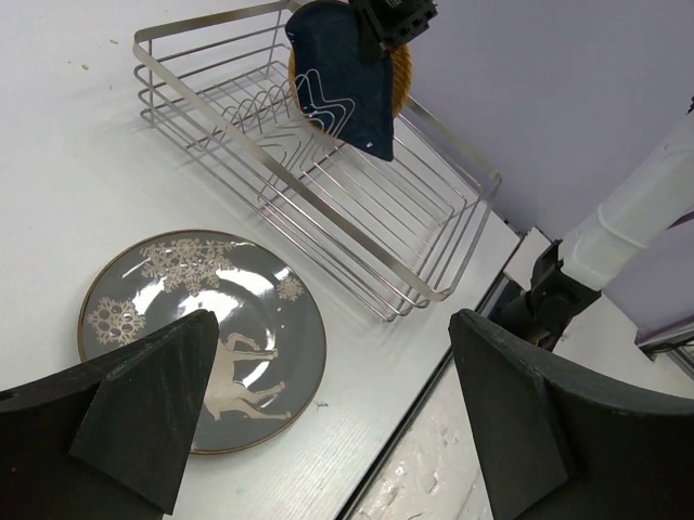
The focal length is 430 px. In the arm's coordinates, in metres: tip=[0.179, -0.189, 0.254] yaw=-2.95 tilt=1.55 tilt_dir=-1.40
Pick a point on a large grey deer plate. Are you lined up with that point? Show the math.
Large grey deer plate: at (171, 275)
Spot straight below the gripper: (191, 463)
Gap right in the picture ≈ -0.052 m
Gap up in the picture ≈ 0.155 m
Picture right, in the arm's axes = (cos(yaw), sin(yaw)) = (cos(-2.95), sin(-2.95)) = (-0.982, -0.190)
Picture up, in the arm's axes = (-sin(yaw), cos(yaw)) = (0.190, -0.982)
Move = gap right × picture right + gap up × picture up = -0.052 × (-0.982, -0.190) + 0.155 × (0.190, -0.982) = (0.081, -0.142) m
Target = tip + move = (0.179, -0.189) + (0.081, -0.142) = (0.260, -0.331) m
Length of the move = √(0.081² + (-0.142)²) = 0.163 m
Lined up (within 0.02 m)? 0.163 ≥ 0.02, so no
